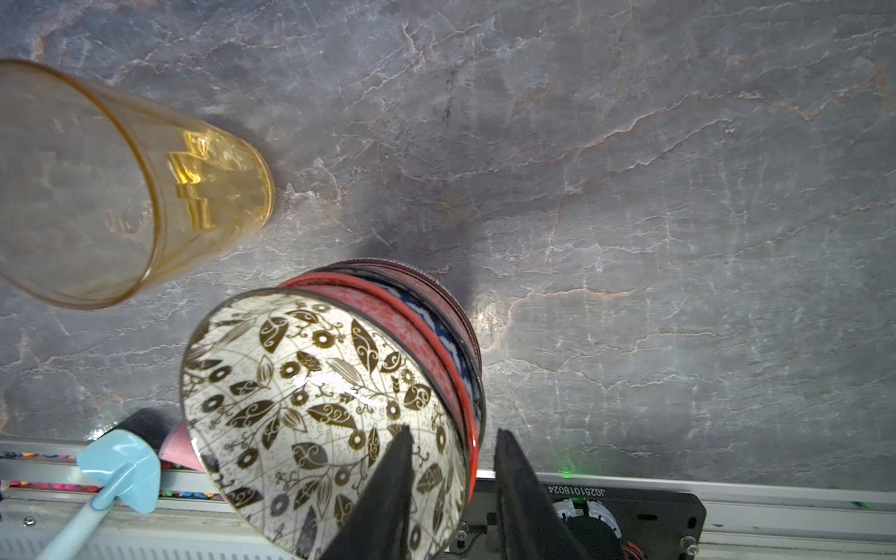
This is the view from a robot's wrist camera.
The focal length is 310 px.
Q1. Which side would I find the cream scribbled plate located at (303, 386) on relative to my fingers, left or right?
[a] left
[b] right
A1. a

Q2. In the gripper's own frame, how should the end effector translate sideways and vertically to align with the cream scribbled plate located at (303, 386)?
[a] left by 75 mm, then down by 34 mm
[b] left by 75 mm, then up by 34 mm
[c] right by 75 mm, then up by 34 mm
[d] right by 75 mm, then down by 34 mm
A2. a

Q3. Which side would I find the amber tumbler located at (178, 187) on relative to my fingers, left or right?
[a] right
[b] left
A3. b

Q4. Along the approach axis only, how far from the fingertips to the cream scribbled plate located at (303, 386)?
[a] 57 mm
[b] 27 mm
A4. a

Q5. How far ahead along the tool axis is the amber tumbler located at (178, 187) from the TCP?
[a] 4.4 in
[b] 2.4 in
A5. b

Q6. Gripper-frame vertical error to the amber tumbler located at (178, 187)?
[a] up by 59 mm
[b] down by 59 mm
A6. a

